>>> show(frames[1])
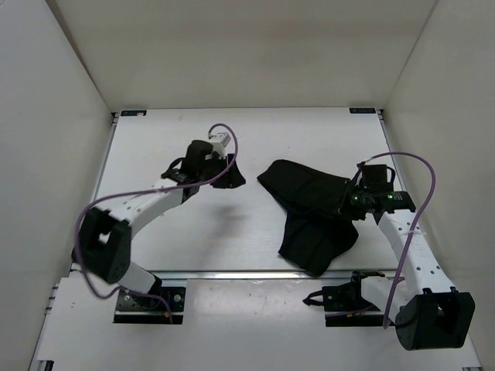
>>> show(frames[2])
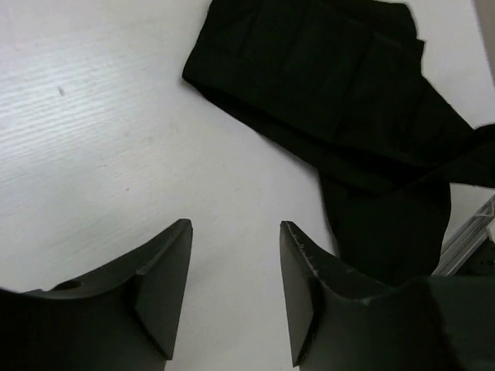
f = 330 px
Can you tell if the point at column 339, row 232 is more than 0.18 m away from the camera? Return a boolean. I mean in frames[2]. True
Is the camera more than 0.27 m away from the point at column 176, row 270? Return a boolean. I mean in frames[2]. False
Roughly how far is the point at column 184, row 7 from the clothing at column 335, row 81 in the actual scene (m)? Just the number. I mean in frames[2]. 0.163
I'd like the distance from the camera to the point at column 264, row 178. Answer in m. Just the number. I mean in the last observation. 0.316
